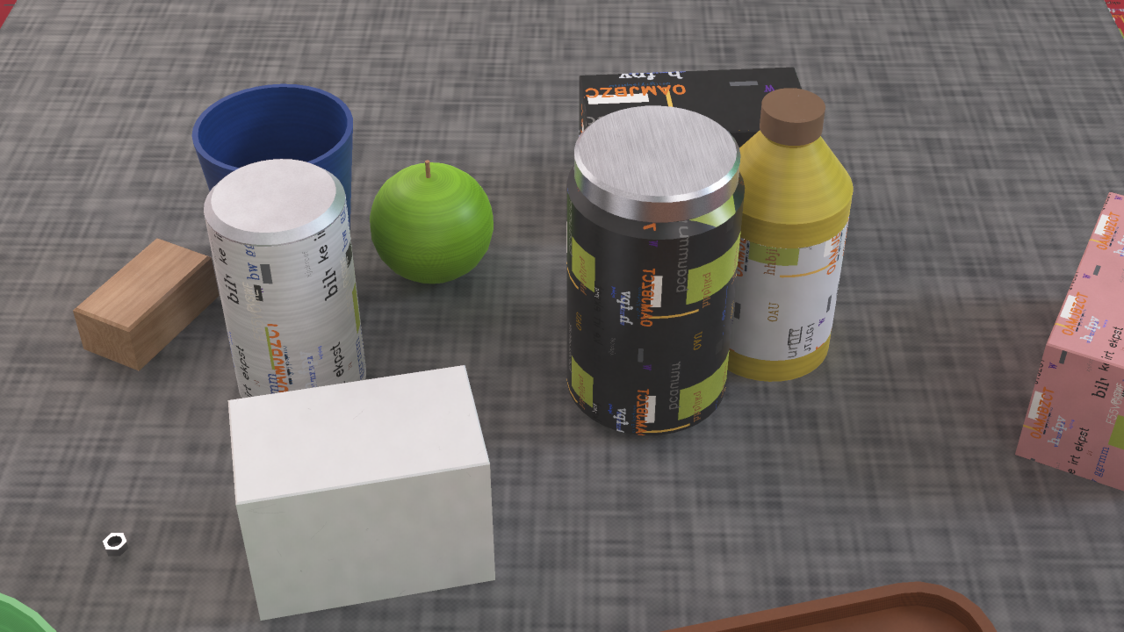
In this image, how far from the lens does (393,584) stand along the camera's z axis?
2.206 ft

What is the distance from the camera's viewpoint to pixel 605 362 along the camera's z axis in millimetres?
725

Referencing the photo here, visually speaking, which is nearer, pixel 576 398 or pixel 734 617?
pixel 734 617

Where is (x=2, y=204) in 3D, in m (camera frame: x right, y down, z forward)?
(-0.336, -0.067, 0.904)

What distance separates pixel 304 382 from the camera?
741 millimetres

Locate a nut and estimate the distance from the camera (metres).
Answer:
[115,540], 0.703 metres

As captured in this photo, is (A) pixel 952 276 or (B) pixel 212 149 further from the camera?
(A) pixel 952 276

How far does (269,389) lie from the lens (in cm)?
74.5

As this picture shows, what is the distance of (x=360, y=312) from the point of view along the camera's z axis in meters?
0.828

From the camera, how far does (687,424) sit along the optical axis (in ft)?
2.458

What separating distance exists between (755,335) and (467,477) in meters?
0.199

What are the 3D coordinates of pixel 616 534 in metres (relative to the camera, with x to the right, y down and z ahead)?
(0.026, 0.103, 0.708)

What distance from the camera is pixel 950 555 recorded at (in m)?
0.698

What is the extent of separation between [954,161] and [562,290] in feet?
0.898

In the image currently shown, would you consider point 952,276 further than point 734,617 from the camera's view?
Yes

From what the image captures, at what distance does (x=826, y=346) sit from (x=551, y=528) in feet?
0.615

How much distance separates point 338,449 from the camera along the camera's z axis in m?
0.641

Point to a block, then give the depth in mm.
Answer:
(147, 304), 787 mm
